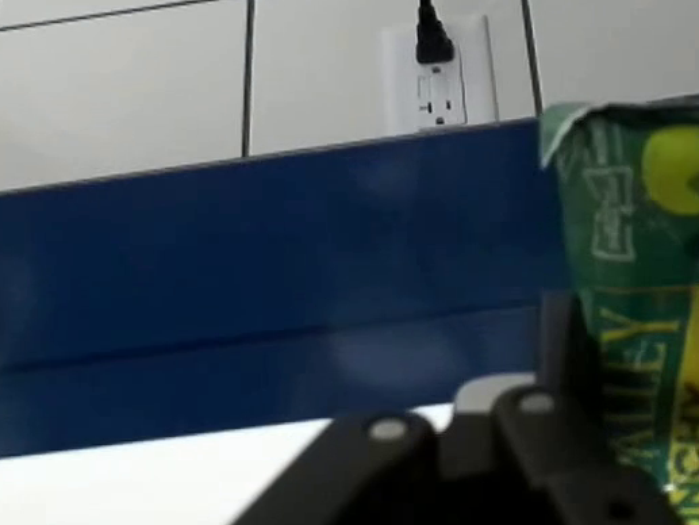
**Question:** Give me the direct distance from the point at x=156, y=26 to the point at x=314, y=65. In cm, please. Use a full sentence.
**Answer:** The 3D distance between the point at x=156, y=26 and the point at x=314, y=65 comes to 13.2cm.

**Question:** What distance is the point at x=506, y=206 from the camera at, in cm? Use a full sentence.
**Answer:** From where the picture was taken, the point at x=506, y=206 is about 24.1cm away.

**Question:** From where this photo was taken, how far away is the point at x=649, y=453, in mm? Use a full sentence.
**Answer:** The distance between the lens and the point at x=649, y=453 is 142mm.

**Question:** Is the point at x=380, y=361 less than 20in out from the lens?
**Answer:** Yep.

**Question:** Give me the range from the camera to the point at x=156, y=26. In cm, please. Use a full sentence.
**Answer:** The distance between the lens and the point at x=156, y=26 is 76.5cm.

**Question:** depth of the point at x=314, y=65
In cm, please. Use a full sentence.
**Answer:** The estimated depth of the point at x=314, y=65 from the camera is 71.5cm.

